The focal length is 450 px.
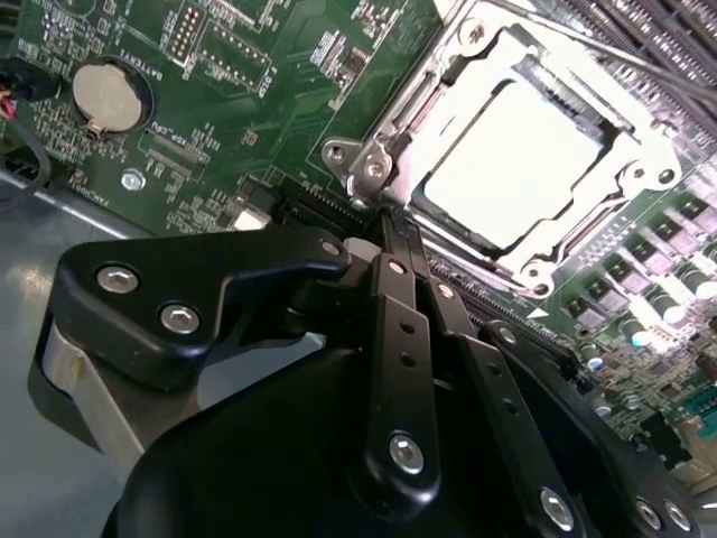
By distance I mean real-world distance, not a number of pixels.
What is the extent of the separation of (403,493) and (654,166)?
0.455ft

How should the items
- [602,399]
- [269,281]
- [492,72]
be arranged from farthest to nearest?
[602,399], [492,72], [269,281]

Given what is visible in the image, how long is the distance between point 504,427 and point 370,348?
0.091 ft

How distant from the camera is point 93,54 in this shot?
5.13 inches

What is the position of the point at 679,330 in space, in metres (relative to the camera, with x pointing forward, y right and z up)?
(0.183, 0.134, -0.027)

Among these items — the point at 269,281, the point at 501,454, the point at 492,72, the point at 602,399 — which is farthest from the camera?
the point at 602,399

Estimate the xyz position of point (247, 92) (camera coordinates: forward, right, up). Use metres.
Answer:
(0.136, -0.034, 0.053)

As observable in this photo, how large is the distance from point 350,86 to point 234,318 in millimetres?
79

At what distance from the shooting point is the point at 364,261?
0.415 ft

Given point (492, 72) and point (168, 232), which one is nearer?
point (492, 72)

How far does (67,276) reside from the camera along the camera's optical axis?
7.1 cm

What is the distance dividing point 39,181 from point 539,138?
0.499 feet

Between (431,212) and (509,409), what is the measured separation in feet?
0.260

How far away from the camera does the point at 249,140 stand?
14.4 centimetres

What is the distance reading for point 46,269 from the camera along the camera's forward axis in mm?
158

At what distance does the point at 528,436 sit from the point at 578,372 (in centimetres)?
12.2

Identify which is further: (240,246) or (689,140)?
(689,140)

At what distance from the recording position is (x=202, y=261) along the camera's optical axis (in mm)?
89

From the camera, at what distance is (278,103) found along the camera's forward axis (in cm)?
13.7

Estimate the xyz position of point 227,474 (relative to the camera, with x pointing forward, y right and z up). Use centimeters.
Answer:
(5.8, -1.7, -2.8)

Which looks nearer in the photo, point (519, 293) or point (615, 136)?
point (615, 136)

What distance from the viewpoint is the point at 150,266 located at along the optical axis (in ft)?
0.267

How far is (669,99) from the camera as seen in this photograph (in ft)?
0.436
